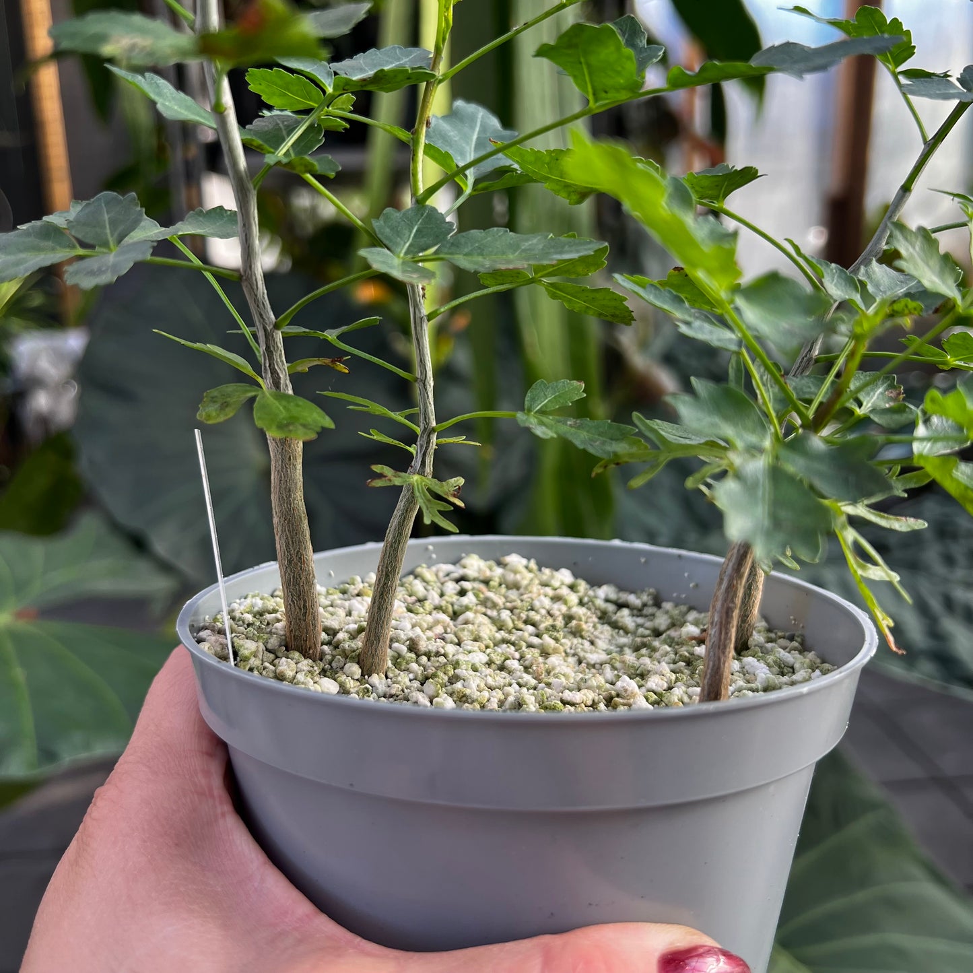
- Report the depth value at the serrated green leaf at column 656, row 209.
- 19.8cm
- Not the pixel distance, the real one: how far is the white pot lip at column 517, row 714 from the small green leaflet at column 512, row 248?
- 8.3cm
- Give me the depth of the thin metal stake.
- 28.3cm
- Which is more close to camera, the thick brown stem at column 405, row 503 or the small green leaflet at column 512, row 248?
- the small green leaflet
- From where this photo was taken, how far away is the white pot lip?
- 23.3cm
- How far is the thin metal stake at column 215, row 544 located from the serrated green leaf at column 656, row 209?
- 13.1cm
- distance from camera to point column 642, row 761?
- 23.7cm
